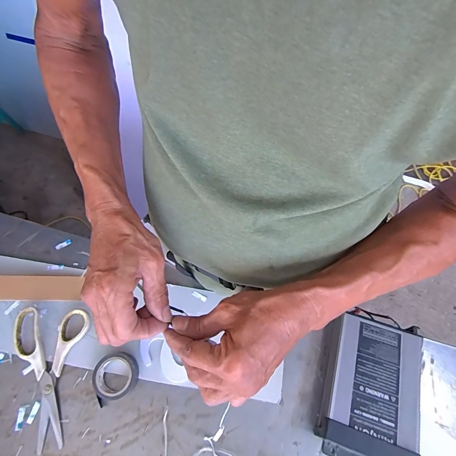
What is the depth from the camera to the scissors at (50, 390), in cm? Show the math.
Edge pixels: (71, 310), (39, 455)
Physical size across the line of sight ≈ 20.6 cm
Size in pixels = √((71 - 39)² + (455 - 310)²) = 148 px
Focal length ≈ 290 px
Depth = focal length · physical size / size in pixels = 290 · 20.6 / 148 = 40.4 cm
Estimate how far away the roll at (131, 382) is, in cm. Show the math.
Edge pixels: (93, 387), (138, 365)
Physical size across the line of sight ≈ 7.0 cm
Size in pixels = √((138 - 93)² + (387 - 365)²) = 50 px
Depth = focal length · physical size / size in pixels = 290 · 7.0 / 50 = 40.6 cm
